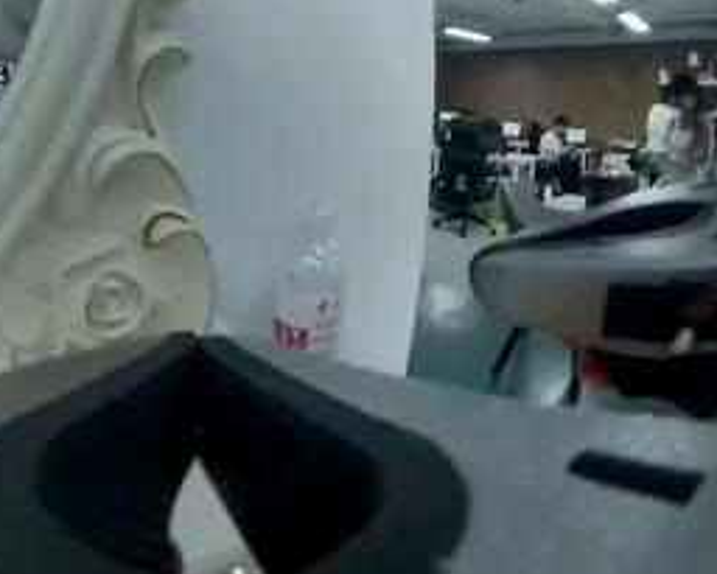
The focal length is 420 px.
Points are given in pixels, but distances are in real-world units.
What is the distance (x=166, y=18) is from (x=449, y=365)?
2.017m

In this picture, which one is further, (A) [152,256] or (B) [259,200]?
(B) [259,200]

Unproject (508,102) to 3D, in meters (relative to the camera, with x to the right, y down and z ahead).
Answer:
(2.021, -2.177, 5.235)

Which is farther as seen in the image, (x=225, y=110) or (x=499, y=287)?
(x=225, y=110)

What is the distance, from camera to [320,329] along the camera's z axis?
38.1cm

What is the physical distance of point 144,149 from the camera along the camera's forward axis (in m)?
0.220

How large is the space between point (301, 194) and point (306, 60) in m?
0.128

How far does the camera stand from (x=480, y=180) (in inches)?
197.63

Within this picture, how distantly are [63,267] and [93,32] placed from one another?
14.2 cm

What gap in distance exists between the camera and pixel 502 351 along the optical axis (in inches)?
79.34

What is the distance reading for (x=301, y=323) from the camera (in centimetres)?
37.6

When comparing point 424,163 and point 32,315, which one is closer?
point 32,315

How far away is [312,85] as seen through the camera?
36.6 cm

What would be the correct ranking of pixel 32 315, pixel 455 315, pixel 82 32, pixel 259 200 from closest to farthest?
pixel 82 32 < pixel 32 315 < pixel 259 200 < pixel 455 315

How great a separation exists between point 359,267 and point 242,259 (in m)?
0.164

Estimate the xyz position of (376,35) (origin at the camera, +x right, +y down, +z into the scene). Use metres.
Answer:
(0.035, -0.261, 0.409)

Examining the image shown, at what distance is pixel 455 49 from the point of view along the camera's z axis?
16.319 ft

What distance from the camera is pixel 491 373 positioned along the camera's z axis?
200.6 cm

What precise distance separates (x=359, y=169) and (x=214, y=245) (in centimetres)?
18.6

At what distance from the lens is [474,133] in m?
5.051

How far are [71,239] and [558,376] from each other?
2077mm

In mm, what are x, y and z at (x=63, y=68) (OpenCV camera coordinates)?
(-150, -107, 160)

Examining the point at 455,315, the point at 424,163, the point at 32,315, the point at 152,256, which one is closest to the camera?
the point at 32,315
